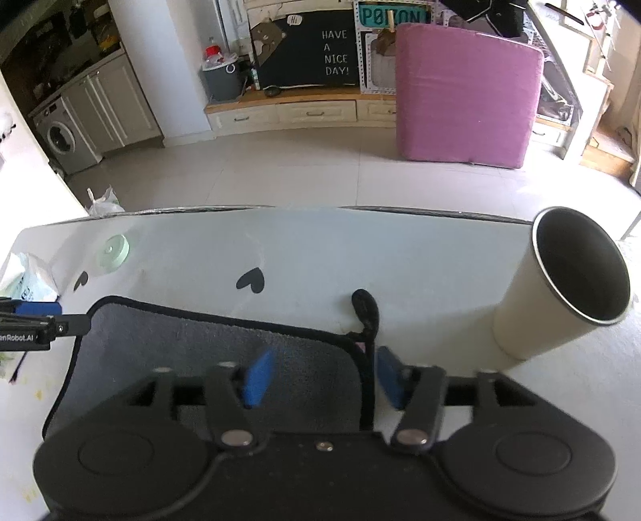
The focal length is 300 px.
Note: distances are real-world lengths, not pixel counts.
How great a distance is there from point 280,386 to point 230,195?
4.748 feet

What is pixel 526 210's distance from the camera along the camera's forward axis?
1.232 metres

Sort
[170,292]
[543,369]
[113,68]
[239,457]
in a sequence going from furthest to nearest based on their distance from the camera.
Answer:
[113,68], [170,292], [543,369], [239,457]

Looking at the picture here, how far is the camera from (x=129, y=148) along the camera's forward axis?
2.028 metres

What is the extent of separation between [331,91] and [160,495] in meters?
1.863

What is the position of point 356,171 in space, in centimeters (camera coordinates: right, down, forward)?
(15.1, -54.7, 145.7)

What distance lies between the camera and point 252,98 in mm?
1590

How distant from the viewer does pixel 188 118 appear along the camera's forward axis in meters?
1.683

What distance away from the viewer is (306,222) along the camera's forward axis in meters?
0.296

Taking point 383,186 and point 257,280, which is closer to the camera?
point 257,280

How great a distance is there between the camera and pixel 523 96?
1043mm

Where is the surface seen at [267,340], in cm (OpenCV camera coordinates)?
(-4.6, 4.8, 22.4)

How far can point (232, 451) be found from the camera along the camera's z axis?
2.01 inches

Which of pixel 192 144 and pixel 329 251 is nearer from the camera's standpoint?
pixel 329 251

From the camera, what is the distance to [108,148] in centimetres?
191.7

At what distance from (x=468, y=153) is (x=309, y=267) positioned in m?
1.504

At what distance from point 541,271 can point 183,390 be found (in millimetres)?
168
